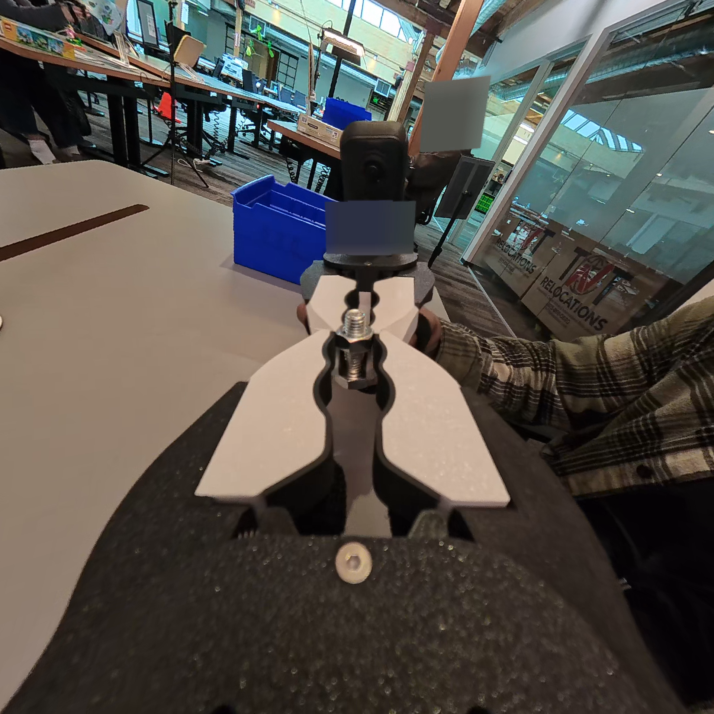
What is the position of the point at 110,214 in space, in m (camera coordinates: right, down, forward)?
(-0.373, -0.215, 0.453)

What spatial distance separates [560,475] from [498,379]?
0.137 meters

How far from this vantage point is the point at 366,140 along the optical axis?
0.621 feet

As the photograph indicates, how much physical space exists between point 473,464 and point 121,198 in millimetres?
678

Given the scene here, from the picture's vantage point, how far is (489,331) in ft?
8.689

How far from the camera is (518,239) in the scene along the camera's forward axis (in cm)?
341.5

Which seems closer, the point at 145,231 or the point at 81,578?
the point at 81,578

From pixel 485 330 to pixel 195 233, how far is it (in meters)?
2.554

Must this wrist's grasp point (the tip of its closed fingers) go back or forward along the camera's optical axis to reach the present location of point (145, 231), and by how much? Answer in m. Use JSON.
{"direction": "forward", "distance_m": 0.309}

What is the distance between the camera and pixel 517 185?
357.9cm

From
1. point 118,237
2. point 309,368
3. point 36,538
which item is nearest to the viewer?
point 309,368

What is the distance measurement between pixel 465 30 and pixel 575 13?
1608mm

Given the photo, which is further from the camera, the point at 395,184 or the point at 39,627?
the point at 395,184

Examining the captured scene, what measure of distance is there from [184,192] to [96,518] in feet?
2.162

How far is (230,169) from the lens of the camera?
367.4 centimetres

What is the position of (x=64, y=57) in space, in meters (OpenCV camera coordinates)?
(-1.463, -1.498, 1.500)

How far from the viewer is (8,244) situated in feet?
1.074

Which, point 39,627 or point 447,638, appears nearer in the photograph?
point 447,638

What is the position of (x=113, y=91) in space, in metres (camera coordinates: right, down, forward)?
(-1.547, -1.687, 1.904)

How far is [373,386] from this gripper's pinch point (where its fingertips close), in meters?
0.181

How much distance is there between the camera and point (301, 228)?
42.4 centimetres

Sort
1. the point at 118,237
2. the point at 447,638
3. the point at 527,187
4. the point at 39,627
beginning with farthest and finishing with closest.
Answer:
the point at 527,187, the point at 118,237, the point at 39,627, the point at 447,638

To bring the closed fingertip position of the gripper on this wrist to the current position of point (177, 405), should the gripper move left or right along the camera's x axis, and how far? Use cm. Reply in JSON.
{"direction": "left", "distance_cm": 15.1}

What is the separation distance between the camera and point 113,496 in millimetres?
190

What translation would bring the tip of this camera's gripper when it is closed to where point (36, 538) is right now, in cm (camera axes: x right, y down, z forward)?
(-17.4, 10.9, 2.0)

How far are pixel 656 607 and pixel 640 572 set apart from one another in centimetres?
2.6

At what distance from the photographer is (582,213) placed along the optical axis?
2.782m
